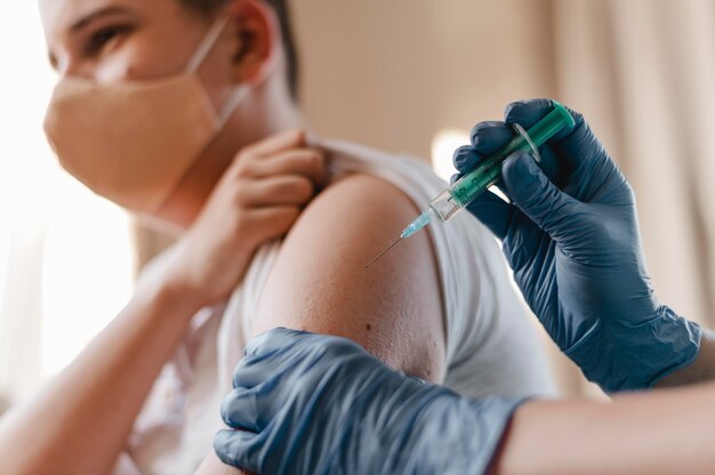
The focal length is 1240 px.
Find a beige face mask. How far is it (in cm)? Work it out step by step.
Position in the image: (136, 131)
Opposite edges: (58, 157), (246, 90)
Span in pixels = sqrt((246 - 58)**2 + (157 - 90)**2) = 200 px
Actual span ~ 14.9 cm
Depth = focal length * actual span / span in pixels = 1240 * 14.9 / 200 = 92.4 cm
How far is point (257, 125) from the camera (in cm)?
96.8
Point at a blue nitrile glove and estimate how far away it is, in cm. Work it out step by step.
Position in the image: (580, 252)
Opposite edges: (507, 109), (653, 383)
Span in pixels = sqrt((653 - 507)**2 + (383 - 109)**2) = 310 px
Actual span ~ 17.6 cm
Depth = focal length * actual span / span in pixels = 1240 * 17.6 / 310 = 70.4 cm
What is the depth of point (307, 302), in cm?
69.1
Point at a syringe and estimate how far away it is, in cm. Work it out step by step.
Position in the image: (487, 174)
Opposite edges: (366, 267), (567, 110)
Span in pixels = sqrt((567 - 366)**2 + (267 - 110)**2) = 255 px
Actual span ~ 14.1 cm
Depth = focal length * actual span / span in pixels = 1240 * 14.1 / 255 = 68.6 cm
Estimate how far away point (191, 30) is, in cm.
93.8
